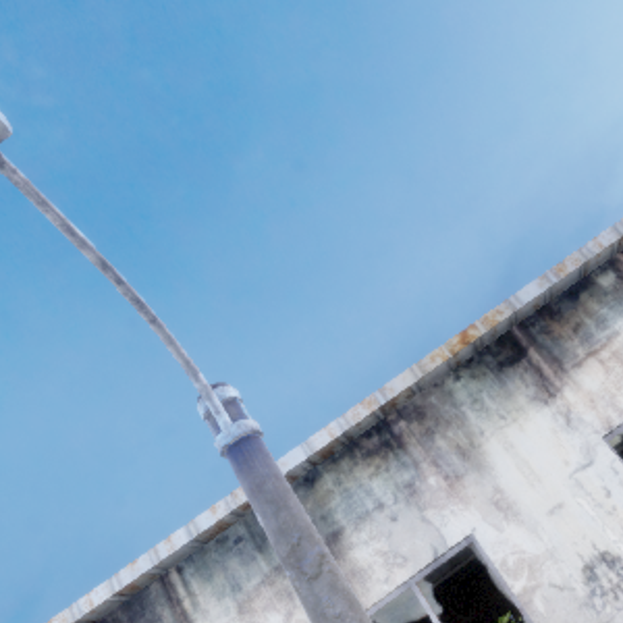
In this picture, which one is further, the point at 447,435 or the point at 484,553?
the point at 447,435

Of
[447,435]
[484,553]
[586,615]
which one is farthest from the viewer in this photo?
[447,435]

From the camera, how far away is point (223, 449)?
4.22 m

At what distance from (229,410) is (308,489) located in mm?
4651

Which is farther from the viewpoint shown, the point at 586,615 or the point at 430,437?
the point at 430,437

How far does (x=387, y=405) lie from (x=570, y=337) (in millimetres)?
2564

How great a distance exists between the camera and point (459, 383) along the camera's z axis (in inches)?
336

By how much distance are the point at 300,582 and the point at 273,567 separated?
5.00 m

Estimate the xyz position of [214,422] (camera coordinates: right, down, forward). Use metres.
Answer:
(-0.57, 0.72, 4.33)

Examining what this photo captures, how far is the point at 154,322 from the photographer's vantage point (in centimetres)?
437

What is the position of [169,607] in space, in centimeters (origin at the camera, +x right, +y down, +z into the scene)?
(-173, 377, 861)

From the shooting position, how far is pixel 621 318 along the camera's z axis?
320 inches

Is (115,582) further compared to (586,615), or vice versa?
(115,582)

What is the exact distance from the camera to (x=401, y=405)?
8683mm

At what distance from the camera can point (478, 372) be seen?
27.9ft

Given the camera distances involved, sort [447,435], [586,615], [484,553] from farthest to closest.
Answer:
[447,435]
[484,553]
[586,615]

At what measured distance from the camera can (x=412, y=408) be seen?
28.3 feet

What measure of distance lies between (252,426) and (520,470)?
475cm

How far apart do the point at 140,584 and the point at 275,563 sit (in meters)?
1.73

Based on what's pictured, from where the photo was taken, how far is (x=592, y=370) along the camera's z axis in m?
7.98

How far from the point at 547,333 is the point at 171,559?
18.4 feet

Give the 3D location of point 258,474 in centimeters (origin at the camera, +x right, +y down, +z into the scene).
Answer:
(-29, 100, 406)

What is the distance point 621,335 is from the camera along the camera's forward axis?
8040 mm
